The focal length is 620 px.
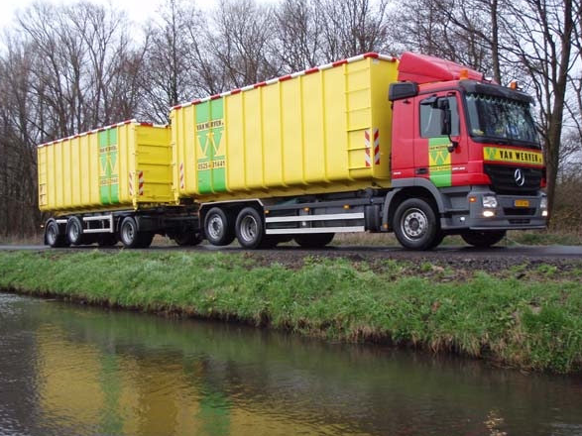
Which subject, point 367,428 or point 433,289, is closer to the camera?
point 367,428

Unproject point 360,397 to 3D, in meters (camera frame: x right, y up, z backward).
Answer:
(0.58, -1.52, -5.19)

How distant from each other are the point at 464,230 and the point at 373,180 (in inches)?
77.7

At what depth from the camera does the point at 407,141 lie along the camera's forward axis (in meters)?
11.0

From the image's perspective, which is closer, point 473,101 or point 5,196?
point 473,101

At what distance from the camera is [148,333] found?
8.59 m

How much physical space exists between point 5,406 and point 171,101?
30.6 m

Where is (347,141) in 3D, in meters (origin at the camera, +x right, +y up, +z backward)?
(1.09, 1.48, -11.89)

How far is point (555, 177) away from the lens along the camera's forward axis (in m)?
20.8

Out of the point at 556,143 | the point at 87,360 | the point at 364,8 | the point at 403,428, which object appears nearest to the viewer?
the point at 403,428

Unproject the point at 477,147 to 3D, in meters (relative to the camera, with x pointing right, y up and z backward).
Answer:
(3.07, 1.17, -10.18)

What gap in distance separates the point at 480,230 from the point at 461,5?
1370cm

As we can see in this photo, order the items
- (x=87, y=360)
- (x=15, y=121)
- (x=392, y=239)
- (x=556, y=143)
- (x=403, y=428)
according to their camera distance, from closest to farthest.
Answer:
(x=403, y=428)
(x=87, y=360)
(x=392, y=239)
(x=556, y=143)
(x=15, y=121)

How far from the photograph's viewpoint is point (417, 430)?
431 centimetres

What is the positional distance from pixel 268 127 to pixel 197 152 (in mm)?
2632

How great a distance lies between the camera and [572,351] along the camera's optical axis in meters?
5.48

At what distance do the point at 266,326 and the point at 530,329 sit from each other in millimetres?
3669

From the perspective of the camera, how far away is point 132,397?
5260mm

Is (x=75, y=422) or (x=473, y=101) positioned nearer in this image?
(x=75, y=422)

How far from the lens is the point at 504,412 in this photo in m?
4.72

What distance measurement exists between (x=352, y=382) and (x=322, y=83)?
25.8 feet

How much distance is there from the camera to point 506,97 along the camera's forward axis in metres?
11.0

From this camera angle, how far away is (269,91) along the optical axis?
1352 cm
